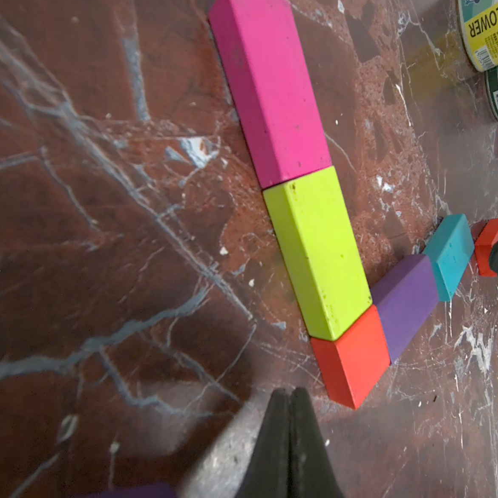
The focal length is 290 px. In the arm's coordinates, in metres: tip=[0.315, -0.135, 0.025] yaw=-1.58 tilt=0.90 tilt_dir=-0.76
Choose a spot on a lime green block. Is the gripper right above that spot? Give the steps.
Lime green block: pixel (305, 202)
Going straight down, the gripper lands at: (265, 391)
Gap right in the picture ≈ 0.005 m
Gap up in the picture ≈ 0.065 m
Picture right, in the arm's axes = (cos(yaw), sin(yaw)) = (cos(-1.58), sin(-1.58)) = (-0.009, -1.000)
Picture up, in the arm's axes = (-sin(yaw), cos(yaw)) = (1.000, -0.009)
Move = gap right × picture right + gap up × picture up = 0.005 × (-0.009, -1.000) + 0.065 × (1.000, -0.009) = (0.065, -0.006) m
New position = tip + move = (0.315, -0.135) + (0.065, -0.006) = (0.380, -0.141) m
Length of the move = √(0.065² + (-0.006)²) = 0.065 m
Lined up (within 0.02 m)? 0.065 ≥ 0.02, so no
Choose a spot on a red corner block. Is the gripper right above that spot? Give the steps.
Red corner block: pixel (353, 358)
Going straight down, the gripper lands at: (265, 391)
Gap right in the picture ≈ 0.033 m
Gap up in the picture ≈ 0.008 m
Picture right, in the arm's axes = (cos(yaw), sin(yaw)) = (cos(-1.58), sin(-1.58)) = (-0.009, -1.000)
Picture up, in the arm's axes = (-sin(yaw), cos(yaw)) = (1.000, -0.009)
Move = gap right × picture right + gap up × picture up = 0.033 × (-0.009, -1.000) + 0.008 × (1.000, -0.009) = (0.008, -0.033) m
New position = tip + move = (0.315, -0.135) + (0.008, -0.033) = (0.323, -0.168) m
Length of the move = √(0.008² + (-0.033)²) = 0.034 m
Lined up (within 0.02 m)? 0.034 ≥ 0.02, so no
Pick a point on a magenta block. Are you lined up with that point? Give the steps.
Magenta block: pixel (251, 17)
Going straight down, the gripper lands at: (265, 391)
Gap right in the picture ≈ -0.020 m
Gap up in the picture ≈ 0.119 m
Picture right, in the arm's axes = (cos(yaw), sin(yaw)) = (cos(-1.58), sin(-1.58)) = (-0.009, -1.000)
Picture up, in the arm's axes = (-sin(yaw), cos(yaw)) = (1.000, -0.009)
Move = gap right × picture right + gap up × picture up = -0.020 × (-0.009, -1.000) + 0.119 × (1.000, -0.009) = (0.119, 0.019) m
New position = tip + move = (0.315, -0.135) + (0.119, 0.019) = (0.434, -0.116) m
Length of the move = √(0.119² + 0.019²) = 0.121 m
Lined up (within 0.02 m)? 0.121 ≥ 0.02, so no
